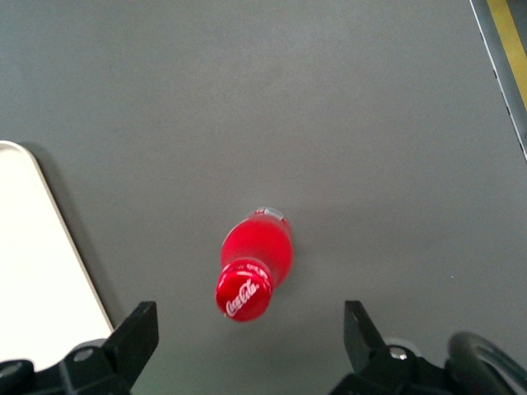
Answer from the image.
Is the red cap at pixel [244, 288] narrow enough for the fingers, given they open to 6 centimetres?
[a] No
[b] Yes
b

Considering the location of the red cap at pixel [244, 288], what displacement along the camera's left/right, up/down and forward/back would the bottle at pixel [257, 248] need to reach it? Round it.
left 1 centimetre, then down 1 centimetre, then back 4 centimetres

